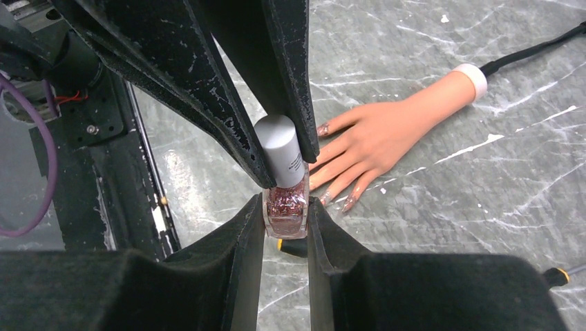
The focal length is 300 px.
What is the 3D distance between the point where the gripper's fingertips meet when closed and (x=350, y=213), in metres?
0.233

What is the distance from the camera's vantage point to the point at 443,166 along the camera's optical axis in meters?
0.380

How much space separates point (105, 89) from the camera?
381mm

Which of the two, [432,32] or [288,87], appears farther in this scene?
[432,32]

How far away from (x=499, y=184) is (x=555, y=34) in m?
0.235

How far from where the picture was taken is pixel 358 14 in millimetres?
415

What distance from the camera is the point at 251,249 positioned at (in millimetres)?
99

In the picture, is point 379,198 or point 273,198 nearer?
point 273,198

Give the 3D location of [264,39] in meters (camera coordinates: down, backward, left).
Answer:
(-0.036, -0.086, 0.010)

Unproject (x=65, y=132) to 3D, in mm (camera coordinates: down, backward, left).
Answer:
(-40, -373, 292)

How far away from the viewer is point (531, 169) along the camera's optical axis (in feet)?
1.249

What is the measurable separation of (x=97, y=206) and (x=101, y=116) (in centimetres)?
11.3

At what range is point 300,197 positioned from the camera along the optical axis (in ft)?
0.428

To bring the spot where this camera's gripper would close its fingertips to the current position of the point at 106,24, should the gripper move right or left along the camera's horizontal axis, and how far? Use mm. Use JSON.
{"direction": "left", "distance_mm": 31}

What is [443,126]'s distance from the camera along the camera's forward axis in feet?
1.275

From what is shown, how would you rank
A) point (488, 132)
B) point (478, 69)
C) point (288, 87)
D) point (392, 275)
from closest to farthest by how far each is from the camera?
point (392, 275) < point (288, 87) < point (478, 69) < point (488, 132)

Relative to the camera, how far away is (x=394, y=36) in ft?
1.345

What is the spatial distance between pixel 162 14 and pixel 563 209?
0.484 meters

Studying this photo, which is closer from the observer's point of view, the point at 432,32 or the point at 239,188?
the point at 239,188

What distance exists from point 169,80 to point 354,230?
327mm

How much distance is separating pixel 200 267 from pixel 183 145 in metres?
0.347

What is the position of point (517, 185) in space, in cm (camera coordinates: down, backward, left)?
(2.8, -37.7, -27.8)

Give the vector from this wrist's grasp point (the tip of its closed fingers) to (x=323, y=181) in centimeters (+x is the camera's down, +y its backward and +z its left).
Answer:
(0.1, -20.6, -3.5)

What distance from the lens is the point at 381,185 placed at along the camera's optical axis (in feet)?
1.228

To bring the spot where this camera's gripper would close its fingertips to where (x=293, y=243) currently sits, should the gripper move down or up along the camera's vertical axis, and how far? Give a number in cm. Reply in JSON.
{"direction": "down", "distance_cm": 7.1}

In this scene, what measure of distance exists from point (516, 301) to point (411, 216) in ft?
1.189

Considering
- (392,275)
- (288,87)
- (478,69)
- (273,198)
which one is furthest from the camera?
(478,69)
